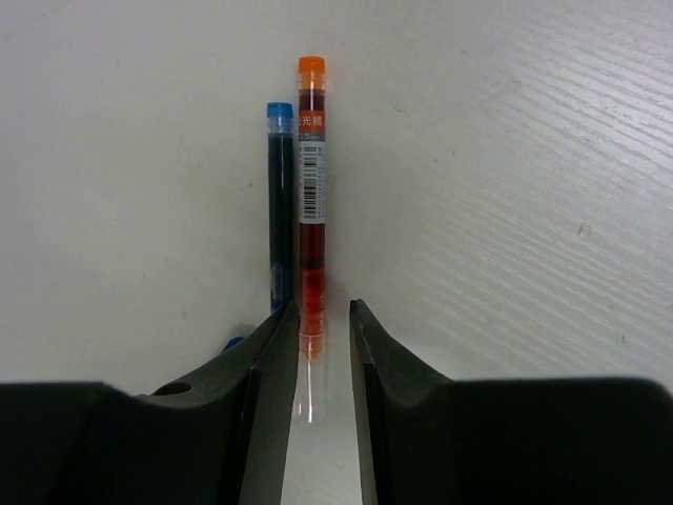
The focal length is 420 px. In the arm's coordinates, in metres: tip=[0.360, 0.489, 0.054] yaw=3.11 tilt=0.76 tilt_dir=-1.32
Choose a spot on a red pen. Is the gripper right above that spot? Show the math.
Red pen: pixel (310, 189)
Where the gripper would land: (337, 297)
Error right in the image ≈ -0.005 m
Error up in the image ≈ 0.043 m
Image right, in the arm's axes = (cos(yaw), sin(yaw)) = (cos(3.11), sin(3.11)) = (-1.000, 0.032)
Image up, in the arm's axes = (-sin(yaw), cos(yaw)) = (-0.032, -1.000)
Move = error right × image right + error up × image up = -0.005 × (-1.000, 0.032) + 0.043 × (-0.032, -1.000) = (0.004, -0.043) m
Goal = tip + move = (0.360, 0.489) + (0.004, -0.043) = (0.364, 0.446) m
Length of the move = √(0.004² + (-0.043)²) = 0.043 m
Lined up (within 0.02 m)? 0.043 ≥ 0.02, so no
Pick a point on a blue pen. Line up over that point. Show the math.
Blue pen: pixel (280, 210)
Where the gripper would land: (337, 297)
Error right in the image ≈ -0.017 m
Error up in the image ≈ 0.035 m
Image right, in the arm's axes = (cos(yaw), sin(yaw)) = (cos(3.11), sin(3.11)) = (-1.000, 0.032)
Image up, in the arm's axes = (-sin(yaw), cos(yaw)) = (-0.032, -1.000)
Move = error right × image right + error up × image up = -0.017 × (-1.000, 0.032) + 0.035 × (-0.032, -1.000) = (0.016, -0.036) m
Goal = tip + move = (0.360, 0.489) + (0.016, -0.036) = (0.376, 0.453) m
Length of the move = √(0.016² + (-0.036)²) = 0.039 m
Lined up already (within 0.02 m)? 0.039 ≥ 0.02, so no
